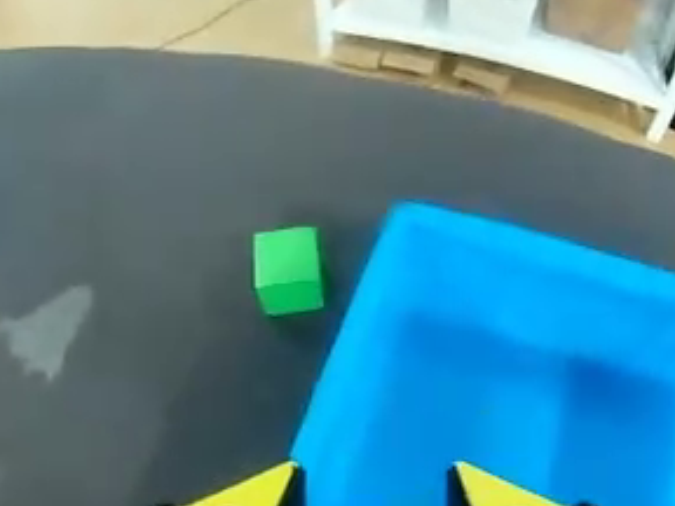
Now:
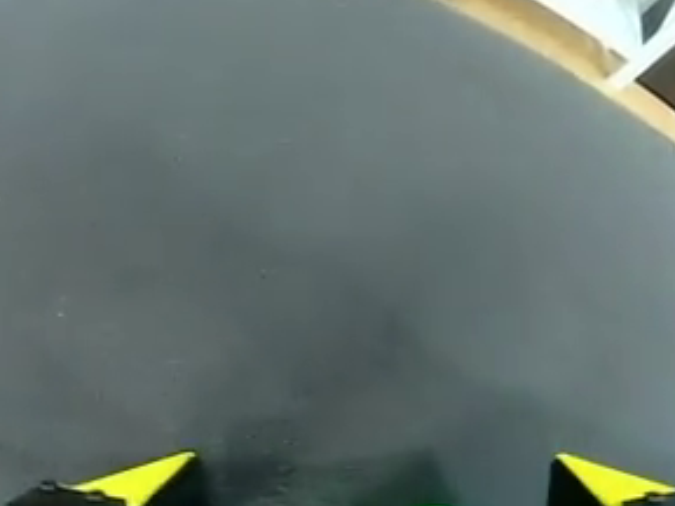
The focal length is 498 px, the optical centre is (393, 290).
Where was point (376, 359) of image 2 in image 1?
[294, 207]
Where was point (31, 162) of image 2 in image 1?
[159, 163]
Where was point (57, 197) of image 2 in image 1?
[171, 172]
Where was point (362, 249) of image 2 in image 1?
[291, 172]
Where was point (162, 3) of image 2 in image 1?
[212, 101]
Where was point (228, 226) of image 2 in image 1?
[238, 172]
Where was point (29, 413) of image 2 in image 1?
[150, 241]
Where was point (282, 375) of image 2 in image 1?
[254, 216]
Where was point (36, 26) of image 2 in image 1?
[156, 117]
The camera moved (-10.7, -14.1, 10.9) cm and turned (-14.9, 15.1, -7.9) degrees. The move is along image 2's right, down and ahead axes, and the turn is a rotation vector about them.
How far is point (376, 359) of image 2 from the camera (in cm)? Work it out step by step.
In image 1: (294, 207)
Lens distortion: small
Without the rotation = (294, 207) rotated by (14.9, -15.1, 7.9) degrees = (155, 22)
Shift in y = 22 - 359 = -337 px
Pixels from centre = 22 - 290 = -268 px
Depth = (focal length · move down - pixels from centre · move ahead) / shift = (498 · (-14.1) - (-268) · 10.9) / (-337) = (-7021.8 - (-2921.2)) / (-337) = -4100.6 / (-337) = 12.2 cm
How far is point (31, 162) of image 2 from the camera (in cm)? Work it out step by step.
In image 1: (159, 163)
Lens distortion: too large to triangulate
Depth by eye ≈ 10.2 cm
